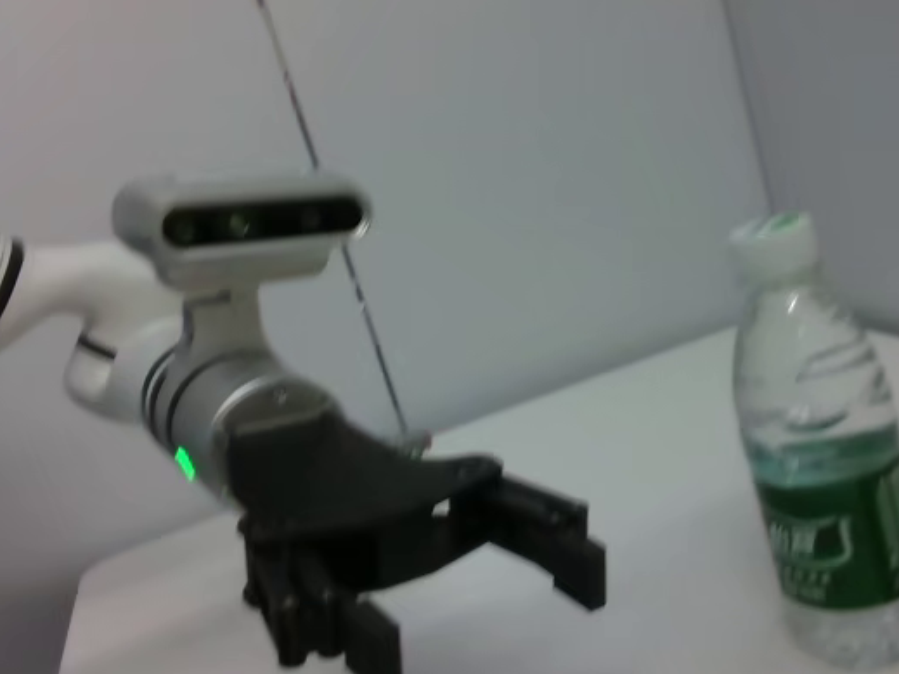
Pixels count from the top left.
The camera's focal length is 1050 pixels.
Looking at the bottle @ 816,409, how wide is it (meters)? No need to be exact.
Approximately 0.06 meters
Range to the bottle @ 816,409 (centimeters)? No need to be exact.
Approximately 38 centimeters
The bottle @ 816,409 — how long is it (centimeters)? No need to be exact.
Approximately 18 centimeters
